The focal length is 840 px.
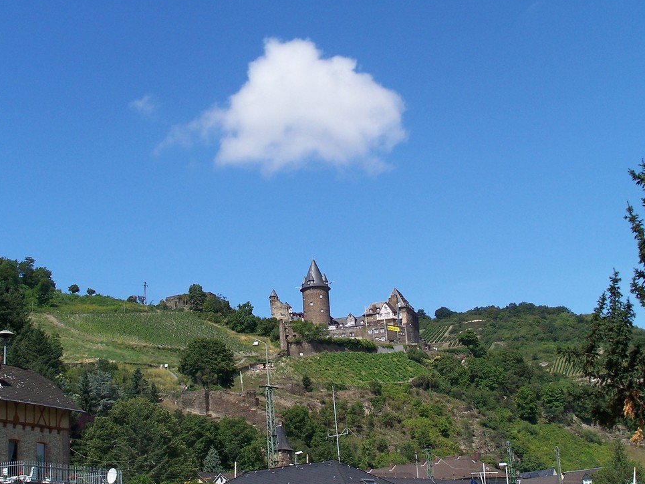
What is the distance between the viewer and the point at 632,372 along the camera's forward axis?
16.6 meters

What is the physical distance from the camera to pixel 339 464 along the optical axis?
3382cm

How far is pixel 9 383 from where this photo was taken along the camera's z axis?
33.7 meters

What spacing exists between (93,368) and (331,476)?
4321 cm

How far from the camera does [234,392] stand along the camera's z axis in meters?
78.5

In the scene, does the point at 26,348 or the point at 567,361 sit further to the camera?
the point at 26,348

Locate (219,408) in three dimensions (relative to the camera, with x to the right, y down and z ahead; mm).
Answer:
(-9215, 14927, 75612)

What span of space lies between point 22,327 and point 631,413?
54.1 metres

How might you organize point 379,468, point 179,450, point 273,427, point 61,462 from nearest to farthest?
1. point 61,462
2. point 273,427
3. point 179,450
4. point 379,468

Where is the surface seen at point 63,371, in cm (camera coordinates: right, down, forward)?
(-1870, 935, 6102)

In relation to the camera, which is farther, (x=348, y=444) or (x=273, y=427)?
(x=348, y=444)

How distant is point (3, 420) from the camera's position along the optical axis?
104 ft

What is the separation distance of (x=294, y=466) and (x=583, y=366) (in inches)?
802

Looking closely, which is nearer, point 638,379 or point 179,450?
point 638,379

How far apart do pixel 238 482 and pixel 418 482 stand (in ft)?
47.5

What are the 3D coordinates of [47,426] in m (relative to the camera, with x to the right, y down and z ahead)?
(-11.28, 7.59, 34.66)

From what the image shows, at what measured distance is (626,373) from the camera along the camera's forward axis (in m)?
16.6

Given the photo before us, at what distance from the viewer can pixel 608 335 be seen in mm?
17190

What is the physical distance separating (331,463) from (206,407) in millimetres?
43567

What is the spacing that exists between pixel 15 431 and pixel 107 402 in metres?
22.8

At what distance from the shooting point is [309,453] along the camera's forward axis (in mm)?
66948

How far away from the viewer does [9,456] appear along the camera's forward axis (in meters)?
31.7

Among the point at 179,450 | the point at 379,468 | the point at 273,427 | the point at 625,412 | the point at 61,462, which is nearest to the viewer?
the point at 625,412
